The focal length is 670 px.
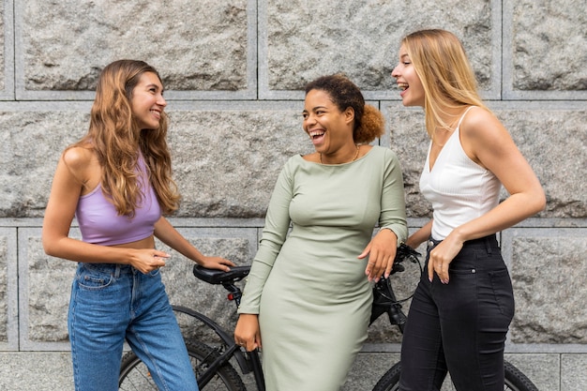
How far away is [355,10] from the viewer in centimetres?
346

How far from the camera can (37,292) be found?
3.56 m

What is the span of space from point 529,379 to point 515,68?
1585 millimetres

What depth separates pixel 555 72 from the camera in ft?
11.3

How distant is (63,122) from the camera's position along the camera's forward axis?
11.5ft

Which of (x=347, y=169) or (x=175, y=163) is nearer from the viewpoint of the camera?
(x=347, y=169)

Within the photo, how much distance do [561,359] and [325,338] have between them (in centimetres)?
154

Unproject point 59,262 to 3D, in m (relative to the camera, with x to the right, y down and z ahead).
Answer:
(-1.24, 0.35, 3.55)

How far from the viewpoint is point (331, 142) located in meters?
2.76

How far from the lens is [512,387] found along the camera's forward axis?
3.02 metres

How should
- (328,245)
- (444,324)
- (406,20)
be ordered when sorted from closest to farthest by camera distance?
(444,324), (328,245), (406,20)

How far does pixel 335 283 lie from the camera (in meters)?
2.75

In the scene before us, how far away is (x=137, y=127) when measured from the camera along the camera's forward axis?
2.57 m

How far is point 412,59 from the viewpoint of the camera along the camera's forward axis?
2326mm

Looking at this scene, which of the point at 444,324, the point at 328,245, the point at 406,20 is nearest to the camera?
the point at 444,324

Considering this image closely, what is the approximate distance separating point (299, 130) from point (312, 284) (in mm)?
1019

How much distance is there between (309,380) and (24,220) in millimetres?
1824

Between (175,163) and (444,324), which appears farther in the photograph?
(175,163)

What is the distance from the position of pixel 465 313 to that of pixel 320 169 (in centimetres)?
92

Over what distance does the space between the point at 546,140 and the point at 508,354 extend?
115 centimetres

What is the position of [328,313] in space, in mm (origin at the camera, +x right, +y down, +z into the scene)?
(146, 490, 2771)

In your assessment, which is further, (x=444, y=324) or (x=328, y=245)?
(x=328, y=245)

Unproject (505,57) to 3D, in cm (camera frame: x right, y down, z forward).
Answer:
(111, -72, 348)
